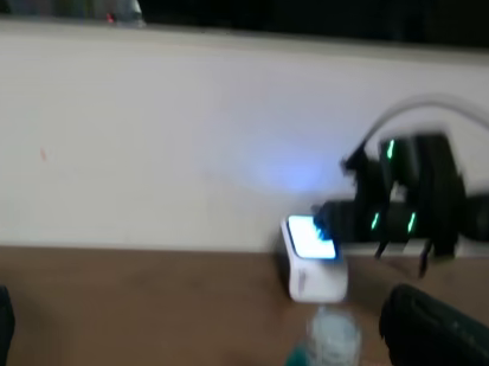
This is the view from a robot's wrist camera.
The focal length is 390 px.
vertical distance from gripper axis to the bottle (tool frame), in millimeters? Down: 168 millimeters
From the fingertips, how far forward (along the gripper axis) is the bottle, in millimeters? 112 millimeters
